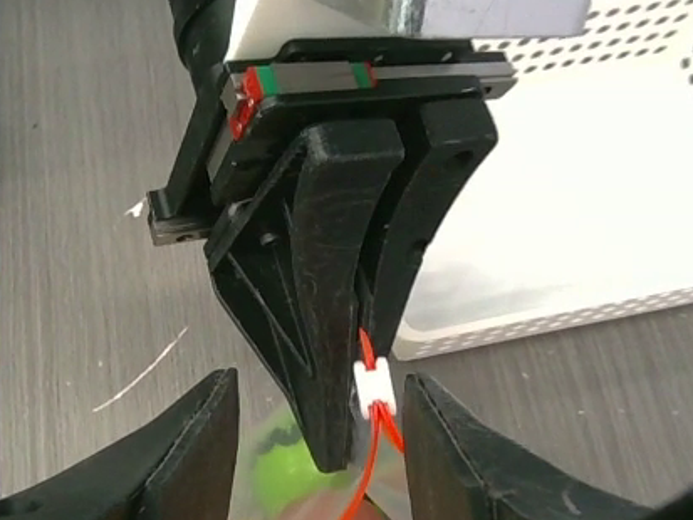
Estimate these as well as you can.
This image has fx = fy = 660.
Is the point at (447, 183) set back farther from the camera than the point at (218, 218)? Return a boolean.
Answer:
False
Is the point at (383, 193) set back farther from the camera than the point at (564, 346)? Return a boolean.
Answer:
False
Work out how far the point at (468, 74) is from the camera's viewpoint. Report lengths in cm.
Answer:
17.1 cm.
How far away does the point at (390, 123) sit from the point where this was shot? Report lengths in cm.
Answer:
15.2 cm.
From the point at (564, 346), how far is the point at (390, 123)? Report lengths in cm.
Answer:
33.4 cm.
